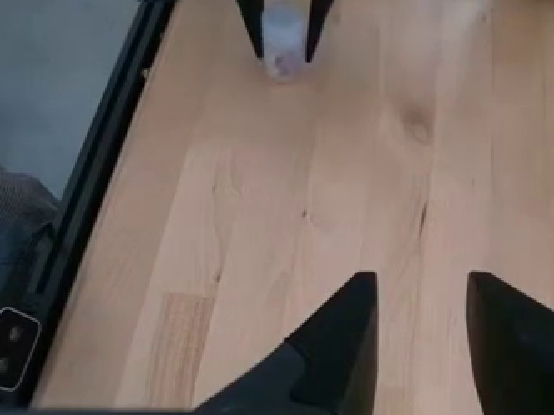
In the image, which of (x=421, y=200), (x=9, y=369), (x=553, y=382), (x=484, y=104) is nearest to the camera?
(x=553, y=382)

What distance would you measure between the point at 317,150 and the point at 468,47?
17.3 centimetres

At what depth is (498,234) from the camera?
1.272ft

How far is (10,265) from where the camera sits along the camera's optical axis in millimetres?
364

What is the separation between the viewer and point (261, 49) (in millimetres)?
442

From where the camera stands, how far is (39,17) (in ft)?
5.217

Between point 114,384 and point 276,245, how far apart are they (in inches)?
5.38

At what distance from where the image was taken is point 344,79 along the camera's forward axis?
45.5 centimetres

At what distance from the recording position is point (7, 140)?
1418mm

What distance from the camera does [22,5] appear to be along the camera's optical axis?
5.288ft

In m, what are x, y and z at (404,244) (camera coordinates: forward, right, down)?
(0.390, 0.094, 0.027)

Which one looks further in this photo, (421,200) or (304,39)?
(304,39)

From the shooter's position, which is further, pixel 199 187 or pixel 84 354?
pixel 199 187

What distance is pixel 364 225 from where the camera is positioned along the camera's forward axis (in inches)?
15.69

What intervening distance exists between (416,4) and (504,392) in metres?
0.471

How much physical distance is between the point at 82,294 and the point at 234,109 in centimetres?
17.8

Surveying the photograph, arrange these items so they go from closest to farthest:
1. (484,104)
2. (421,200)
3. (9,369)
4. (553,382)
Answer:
(553,382), (9,369), (421,200), (484,104)

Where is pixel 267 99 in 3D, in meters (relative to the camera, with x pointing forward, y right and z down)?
(0.452, -0.006, -0.089)

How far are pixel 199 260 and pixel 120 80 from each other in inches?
6.76

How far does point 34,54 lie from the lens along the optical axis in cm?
153.6

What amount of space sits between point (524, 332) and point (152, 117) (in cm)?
41.0

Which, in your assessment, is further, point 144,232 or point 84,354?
point 144,232

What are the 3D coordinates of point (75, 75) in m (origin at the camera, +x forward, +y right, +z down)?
(1.494, -0.507, -0.340)
